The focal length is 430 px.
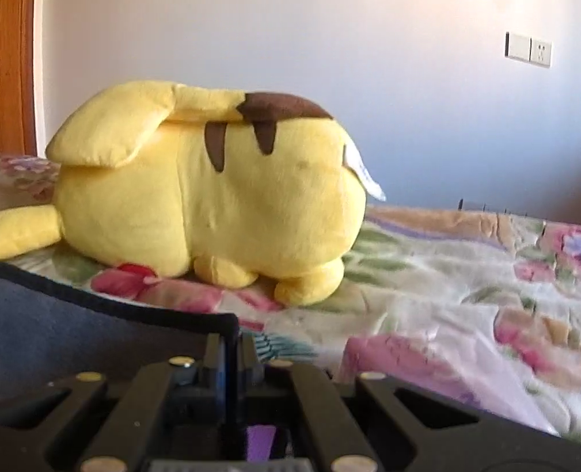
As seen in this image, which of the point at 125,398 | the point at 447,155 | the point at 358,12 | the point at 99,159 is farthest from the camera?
the point at 447,155

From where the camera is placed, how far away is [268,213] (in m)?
0.430

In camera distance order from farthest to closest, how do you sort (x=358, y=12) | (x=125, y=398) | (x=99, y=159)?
(x=358, y=12) > (x=99, y=159) > (x=125, y=398)

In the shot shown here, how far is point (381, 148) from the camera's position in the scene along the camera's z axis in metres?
1.391

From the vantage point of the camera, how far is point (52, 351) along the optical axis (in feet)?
0.505

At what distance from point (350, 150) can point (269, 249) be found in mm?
135

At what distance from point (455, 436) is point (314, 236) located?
36.8cm

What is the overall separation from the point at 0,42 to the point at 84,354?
5.674ft

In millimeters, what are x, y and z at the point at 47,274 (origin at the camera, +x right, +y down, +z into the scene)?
(-267, 43, 415)

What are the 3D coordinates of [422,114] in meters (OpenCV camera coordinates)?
(0.443, -0.396, 1.320)

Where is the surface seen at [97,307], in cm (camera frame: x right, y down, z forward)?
(-7.8, 2.9, 15.9)

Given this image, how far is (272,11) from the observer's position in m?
1.292

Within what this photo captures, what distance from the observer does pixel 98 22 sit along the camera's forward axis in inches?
55.35

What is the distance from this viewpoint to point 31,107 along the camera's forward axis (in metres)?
1.524

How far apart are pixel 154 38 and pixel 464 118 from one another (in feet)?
3.694

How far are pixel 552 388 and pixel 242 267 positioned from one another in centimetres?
35.1

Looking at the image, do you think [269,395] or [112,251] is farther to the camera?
[112,251]

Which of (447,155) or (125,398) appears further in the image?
(447,155)

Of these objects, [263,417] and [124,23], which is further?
[124,23]

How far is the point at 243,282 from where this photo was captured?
46.9cm

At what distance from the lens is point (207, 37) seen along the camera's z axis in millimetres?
1366

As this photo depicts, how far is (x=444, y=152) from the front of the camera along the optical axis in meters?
1.348

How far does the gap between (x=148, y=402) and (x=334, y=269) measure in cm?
39.8
